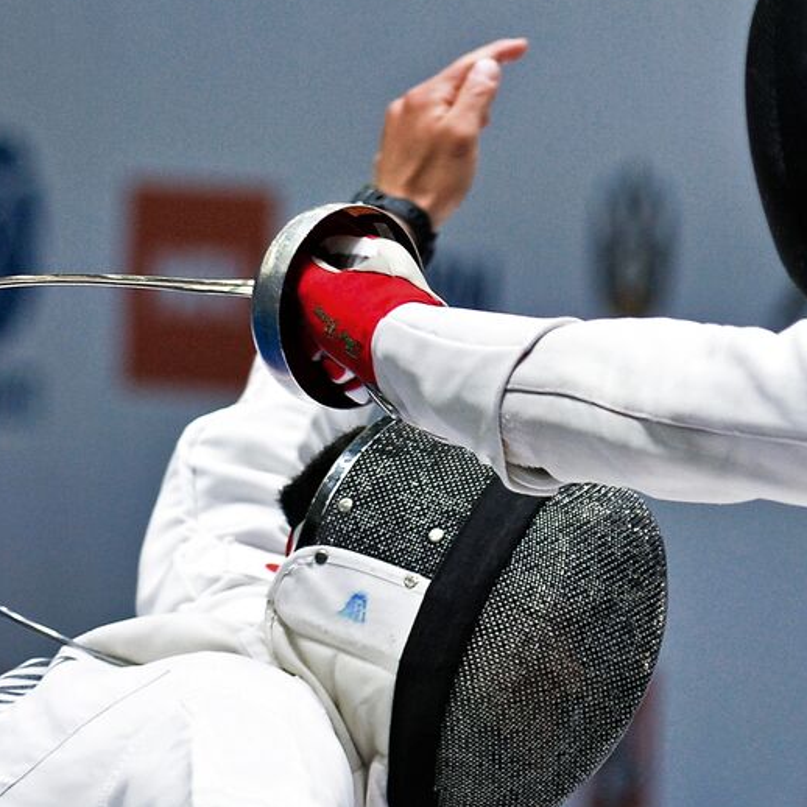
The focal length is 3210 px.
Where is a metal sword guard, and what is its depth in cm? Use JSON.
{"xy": [285, 301], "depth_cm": 230.8}
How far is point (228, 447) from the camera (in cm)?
296.0
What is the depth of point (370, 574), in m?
2.547
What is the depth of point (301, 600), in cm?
257.4
